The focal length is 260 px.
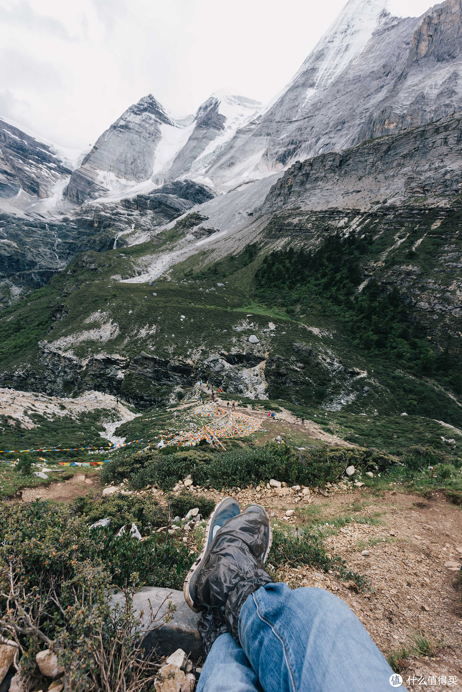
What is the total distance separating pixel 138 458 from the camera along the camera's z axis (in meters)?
8.84

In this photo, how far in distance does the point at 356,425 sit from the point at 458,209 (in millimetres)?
44549

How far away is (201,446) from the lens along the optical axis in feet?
35.0

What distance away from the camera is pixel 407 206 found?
48250 millimetres

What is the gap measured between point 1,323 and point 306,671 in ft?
257

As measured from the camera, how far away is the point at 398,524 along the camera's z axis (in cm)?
457

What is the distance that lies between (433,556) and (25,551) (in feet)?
16.6

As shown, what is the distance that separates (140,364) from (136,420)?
43.6 ft

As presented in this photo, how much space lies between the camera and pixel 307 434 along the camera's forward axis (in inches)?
617

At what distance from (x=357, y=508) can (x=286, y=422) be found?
1275cm

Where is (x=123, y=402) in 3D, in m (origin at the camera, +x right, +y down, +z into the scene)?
(-12.21, 6.46, 29.84)

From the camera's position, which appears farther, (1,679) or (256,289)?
(256,289)

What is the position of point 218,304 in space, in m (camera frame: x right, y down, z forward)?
(-2.34, -7.65, 48.50)

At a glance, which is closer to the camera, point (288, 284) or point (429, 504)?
point (429, 504)

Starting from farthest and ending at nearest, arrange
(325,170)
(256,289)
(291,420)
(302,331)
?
(325,170) > (256,289) > (302,331) > (291,420)

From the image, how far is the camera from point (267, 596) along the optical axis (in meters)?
2.33

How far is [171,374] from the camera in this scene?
33438 mm

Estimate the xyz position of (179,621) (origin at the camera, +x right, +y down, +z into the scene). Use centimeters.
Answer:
(-49, 260, 247)

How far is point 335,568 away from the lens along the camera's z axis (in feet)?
11.7

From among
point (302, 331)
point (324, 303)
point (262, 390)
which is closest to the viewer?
point (262, 390)

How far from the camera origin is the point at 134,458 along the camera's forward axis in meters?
8.84

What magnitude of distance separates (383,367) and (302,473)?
3184 cm

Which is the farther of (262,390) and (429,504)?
(262,390)
